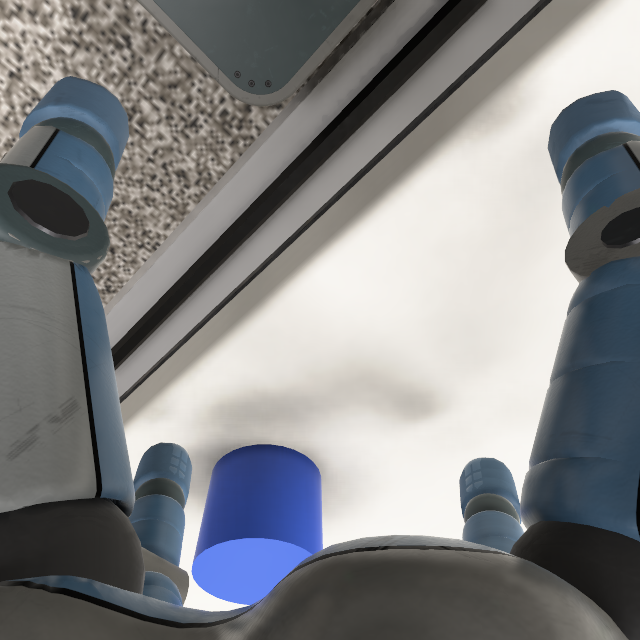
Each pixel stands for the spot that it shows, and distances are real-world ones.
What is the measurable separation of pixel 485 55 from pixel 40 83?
910mm

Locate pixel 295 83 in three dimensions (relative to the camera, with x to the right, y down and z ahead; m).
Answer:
(-0.032, -0.310, 0.595)

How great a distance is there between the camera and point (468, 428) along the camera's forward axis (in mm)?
228

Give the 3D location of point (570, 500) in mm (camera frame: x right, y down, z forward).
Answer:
(28, 20, 50)

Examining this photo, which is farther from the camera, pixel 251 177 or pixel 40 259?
pixel 251 177

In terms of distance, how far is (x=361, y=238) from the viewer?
0.555 feet

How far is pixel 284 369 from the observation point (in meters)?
0.204

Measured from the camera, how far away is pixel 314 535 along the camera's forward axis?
0.207 metres

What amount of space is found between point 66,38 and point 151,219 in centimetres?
33.4

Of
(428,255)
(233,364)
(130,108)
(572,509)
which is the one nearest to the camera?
(572,509)

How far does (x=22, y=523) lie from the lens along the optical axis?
46 millimetres

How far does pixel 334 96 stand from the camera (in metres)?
0.686

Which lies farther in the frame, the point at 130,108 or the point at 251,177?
the point at 130,108

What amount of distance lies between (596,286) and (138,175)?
0.971m

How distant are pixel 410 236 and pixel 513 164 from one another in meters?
0.042

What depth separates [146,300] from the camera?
88.2cm

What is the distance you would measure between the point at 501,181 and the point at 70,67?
0.904 metres

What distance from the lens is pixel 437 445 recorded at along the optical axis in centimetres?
23.5

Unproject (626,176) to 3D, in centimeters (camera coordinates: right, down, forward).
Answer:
(5.5, -2.6, 8.2)

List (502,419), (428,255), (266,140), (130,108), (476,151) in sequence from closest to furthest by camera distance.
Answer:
(476,151), (428,255), (502,419), (266,140), (130,108)

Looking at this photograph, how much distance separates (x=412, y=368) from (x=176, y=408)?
4.44 inches

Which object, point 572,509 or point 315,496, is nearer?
point 572,509

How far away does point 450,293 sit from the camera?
18.3 cm
